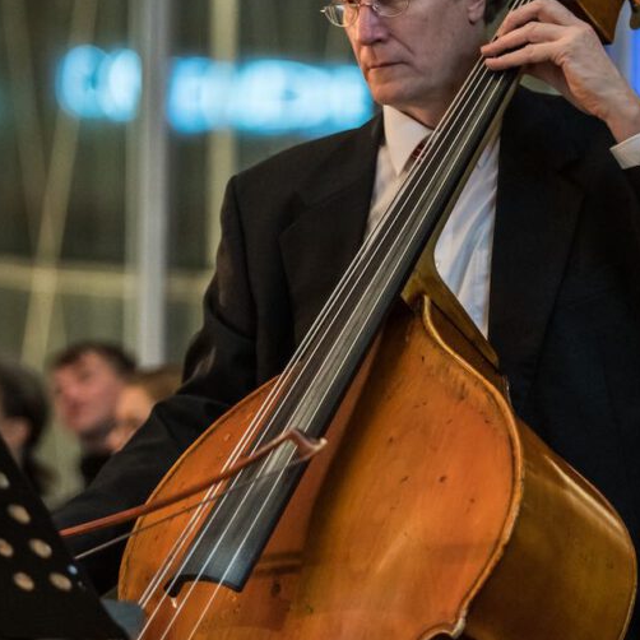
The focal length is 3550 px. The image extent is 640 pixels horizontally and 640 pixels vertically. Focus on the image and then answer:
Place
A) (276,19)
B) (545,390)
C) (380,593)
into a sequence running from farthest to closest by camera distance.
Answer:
1. (276,19)
2. (545,390)
3. (380,593)

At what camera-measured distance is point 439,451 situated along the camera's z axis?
378 cm

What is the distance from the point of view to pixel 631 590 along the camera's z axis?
12.4 feet

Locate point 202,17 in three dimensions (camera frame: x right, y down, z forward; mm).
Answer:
(-461, -1182, 13874)

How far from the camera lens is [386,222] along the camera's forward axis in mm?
4255

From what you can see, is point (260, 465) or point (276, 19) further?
point (276, 19)

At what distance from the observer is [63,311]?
48.6ft

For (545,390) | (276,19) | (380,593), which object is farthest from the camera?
(276,19)

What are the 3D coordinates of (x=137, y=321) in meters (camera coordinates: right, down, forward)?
(-0.75, 0.01, 14.49)

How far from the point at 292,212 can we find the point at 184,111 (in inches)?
362

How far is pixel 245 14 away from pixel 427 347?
978 centimetres

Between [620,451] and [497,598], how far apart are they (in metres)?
0.76

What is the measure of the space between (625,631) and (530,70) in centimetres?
83

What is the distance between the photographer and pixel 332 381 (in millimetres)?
3955

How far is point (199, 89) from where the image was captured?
46.0ft

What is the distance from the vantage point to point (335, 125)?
1288cm

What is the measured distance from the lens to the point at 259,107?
44.8 ft

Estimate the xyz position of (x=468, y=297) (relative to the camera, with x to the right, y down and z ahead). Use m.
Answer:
(0.19, -0.03, 4.50)

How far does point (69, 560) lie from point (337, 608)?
0.42 meters

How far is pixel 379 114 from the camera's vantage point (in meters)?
4.98

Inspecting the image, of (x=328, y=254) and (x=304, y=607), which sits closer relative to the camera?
(x=304, y=607)

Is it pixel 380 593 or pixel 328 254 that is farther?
pixel 328 254

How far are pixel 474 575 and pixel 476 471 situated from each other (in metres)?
0.17
